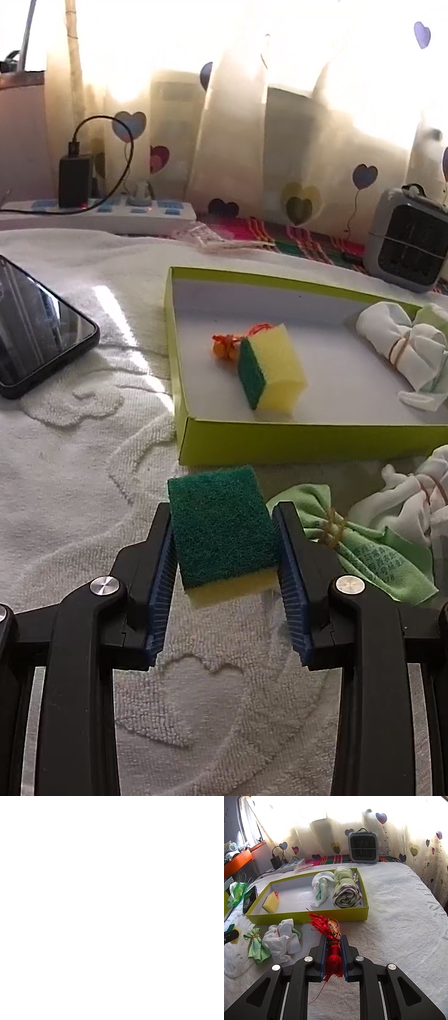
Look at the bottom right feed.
**depth from camera for the small grey heater at (363, 846)
In cm, please. Answer in JSON.**
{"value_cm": 33.6}

**How far off is the small painted mask at (334, 928) from whoever took this picture in cm? Answer in JSON.**
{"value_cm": 12.4}

**Farther one, the rolled green cloth at (346, 889) or pixel (302, 888)? Answer in JSON.**
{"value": "pixel (302, 888)"}

**Pixel (271, 882): less than 70 centimetres from camera? Answer in JSON.**
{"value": true}

